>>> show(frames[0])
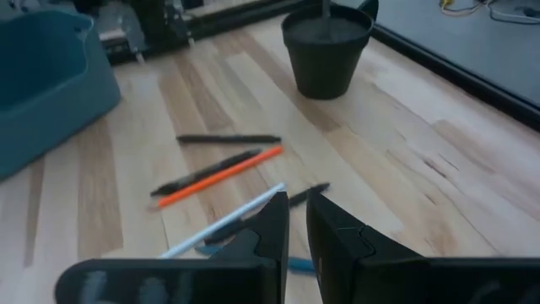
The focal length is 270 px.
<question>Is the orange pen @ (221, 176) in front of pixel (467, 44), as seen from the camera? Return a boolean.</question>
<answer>true</answer>
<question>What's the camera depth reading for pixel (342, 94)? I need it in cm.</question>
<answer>41.5</answer>
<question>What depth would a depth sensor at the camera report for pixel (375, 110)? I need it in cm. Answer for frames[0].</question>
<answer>39.0</answer>
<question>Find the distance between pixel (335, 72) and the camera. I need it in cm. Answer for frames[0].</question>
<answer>37.1</answer>
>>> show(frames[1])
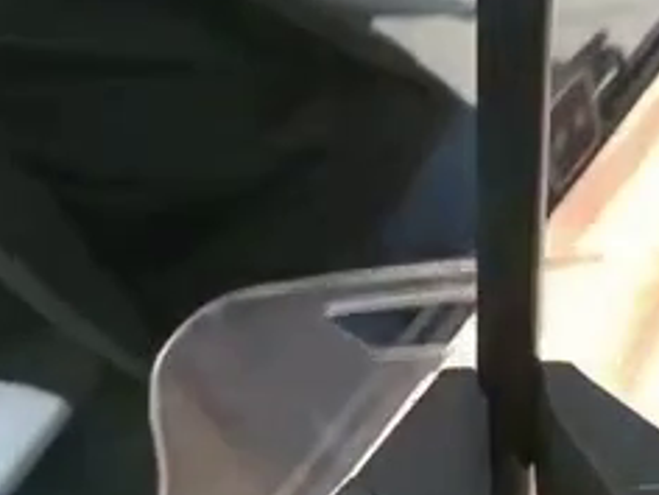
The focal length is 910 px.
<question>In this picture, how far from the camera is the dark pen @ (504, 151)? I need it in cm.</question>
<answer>9.0</answer>
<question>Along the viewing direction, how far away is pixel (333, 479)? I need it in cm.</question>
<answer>36.5</answer>
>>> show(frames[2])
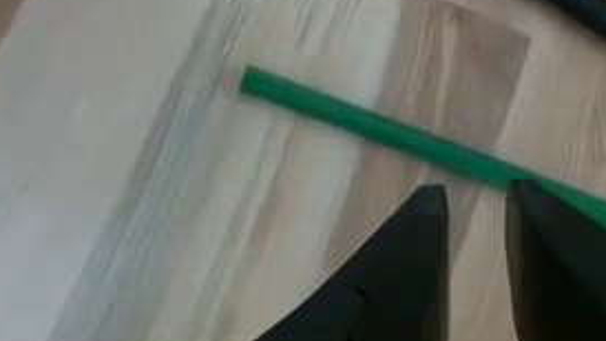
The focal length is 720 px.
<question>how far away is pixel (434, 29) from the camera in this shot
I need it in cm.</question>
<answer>20.1</answer>
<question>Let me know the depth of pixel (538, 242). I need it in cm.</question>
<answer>8.5</answer>
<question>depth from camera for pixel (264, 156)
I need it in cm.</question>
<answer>19.6</answer>
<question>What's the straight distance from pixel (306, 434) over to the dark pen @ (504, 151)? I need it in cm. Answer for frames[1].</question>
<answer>28.3</answer>
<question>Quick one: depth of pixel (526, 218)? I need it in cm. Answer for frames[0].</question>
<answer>26.7</answer>
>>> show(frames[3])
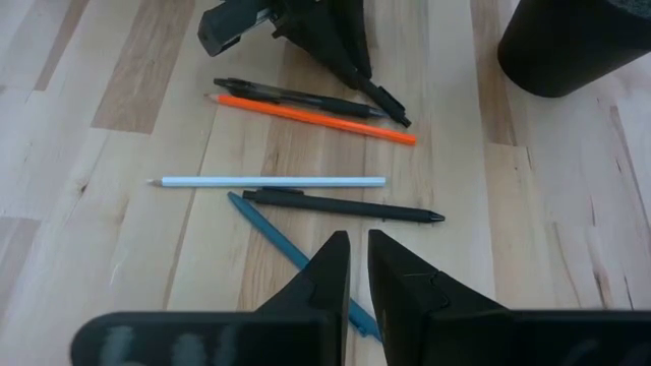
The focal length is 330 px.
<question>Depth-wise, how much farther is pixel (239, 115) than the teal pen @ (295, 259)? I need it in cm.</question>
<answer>4.1</answer>
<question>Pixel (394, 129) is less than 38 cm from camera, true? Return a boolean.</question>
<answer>true</answer>
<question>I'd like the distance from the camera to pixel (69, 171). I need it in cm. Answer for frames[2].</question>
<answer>19.4</answer>
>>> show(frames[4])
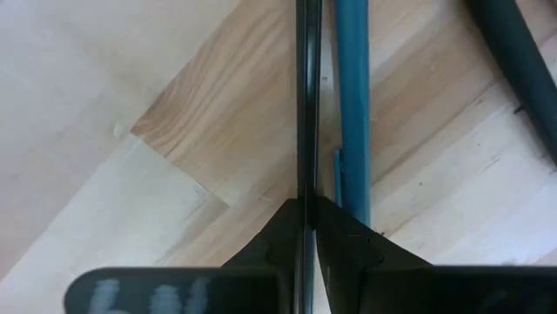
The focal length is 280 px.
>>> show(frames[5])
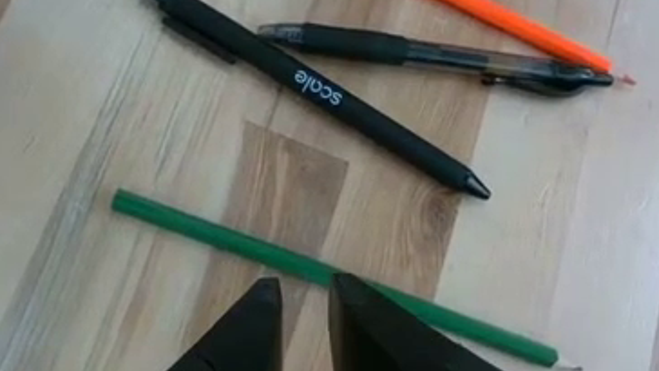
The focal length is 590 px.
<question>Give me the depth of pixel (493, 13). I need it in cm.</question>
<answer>24.5</answer>
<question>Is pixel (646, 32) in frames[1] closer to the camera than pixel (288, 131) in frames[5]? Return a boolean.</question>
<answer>false</answer>
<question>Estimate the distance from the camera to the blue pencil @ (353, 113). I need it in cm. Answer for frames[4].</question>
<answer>9.3</answer>
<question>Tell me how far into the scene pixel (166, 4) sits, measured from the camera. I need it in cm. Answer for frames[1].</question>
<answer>68.7</answer>
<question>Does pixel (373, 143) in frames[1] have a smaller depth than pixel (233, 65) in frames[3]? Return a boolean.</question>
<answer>false</answer>
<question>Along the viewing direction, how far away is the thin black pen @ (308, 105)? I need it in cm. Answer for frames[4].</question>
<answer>9.2</answer>
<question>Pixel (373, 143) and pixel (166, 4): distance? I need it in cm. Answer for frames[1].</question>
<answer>21.0</answer>
